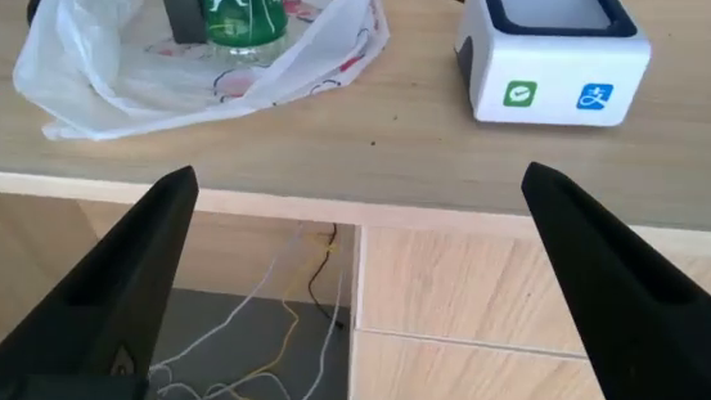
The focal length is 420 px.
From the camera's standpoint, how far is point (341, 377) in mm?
1128

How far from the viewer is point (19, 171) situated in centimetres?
25.2

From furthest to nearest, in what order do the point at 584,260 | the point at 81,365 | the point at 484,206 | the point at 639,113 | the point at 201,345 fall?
the point at 201,345 > the point at 639,113 > the point at 484,206 > the point at 584,260 > the point at 81,365

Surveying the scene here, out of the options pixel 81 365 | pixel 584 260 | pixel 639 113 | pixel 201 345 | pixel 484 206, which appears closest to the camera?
pixel 81 365

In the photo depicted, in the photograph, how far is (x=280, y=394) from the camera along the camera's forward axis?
1.10m

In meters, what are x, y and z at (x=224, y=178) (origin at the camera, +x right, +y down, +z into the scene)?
(-0.076, -0.013, 0.242)

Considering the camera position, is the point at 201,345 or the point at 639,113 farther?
the point at 201,345

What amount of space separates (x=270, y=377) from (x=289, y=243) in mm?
378

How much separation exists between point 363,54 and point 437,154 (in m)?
0.10

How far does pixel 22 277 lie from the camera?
90.5 cm

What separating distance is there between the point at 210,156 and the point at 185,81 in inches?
3.45

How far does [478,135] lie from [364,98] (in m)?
0.08

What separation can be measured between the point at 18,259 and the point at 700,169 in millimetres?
1147

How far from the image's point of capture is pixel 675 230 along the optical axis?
229 mm

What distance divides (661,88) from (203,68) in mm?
345

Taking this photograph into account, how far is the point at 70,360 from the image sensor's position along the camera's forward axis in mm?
62

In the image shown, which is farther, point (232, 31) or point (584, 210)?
point (232, 31)

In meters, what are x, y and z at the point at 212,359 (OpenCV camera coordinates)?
(-0.398, 0.445, 1.158)

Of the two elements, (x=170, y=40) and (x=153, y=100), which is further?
(x=170, y=40)

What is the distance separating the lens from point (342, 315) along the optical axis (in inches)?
48.56

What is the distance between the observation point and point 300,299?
4.153 feet

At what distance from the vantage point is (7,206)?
84.2cm

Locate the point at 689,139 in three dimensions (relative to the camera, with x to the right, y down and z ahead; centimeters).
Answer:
(21.4, -3.9, 27.9)
